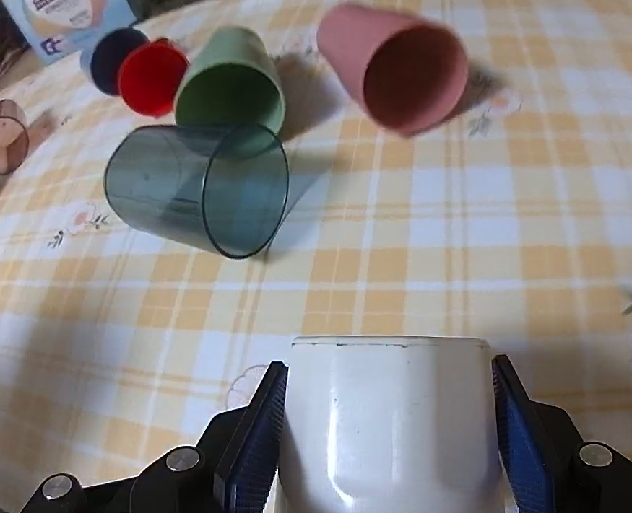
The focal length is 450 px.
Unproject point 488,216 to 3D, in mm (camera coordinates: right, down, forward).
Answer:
(88, -21, 216)

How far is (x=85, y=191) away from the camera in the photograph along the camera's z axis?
1.116ft

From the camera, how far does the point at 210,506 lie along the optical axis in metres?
0.070

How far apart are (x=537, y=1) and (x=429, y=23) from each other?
213mm

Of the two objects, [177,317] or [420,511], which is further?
[177,317]

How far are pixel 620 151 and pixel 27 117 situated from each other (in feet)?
2.214

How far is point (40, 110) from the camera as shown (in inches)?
19.83

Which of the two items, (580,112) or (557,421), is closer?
(557,421)

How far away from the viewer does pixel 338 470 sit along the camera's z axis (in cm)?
8.3

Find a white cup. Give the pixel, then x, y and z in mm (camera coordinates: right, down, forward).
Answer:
(387, 480), at (13, 44, 79)

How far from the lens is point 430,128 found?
262 mm

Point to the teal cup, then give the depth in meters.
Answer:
(199, 190), 0.196 meters

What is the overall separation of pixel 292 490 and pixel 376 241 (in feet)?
0.510

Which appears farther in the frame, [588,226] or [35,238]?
[35,238]

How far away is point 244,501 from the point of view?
0.074 meters

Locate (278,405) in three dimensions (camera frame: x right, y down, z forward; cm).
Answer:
(-1.0, 3.5, 10.1)

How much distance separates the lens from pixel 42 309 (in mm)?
280

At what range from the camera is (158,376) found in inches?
8.71

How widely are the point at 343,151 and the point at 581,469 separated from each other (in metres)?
0.235
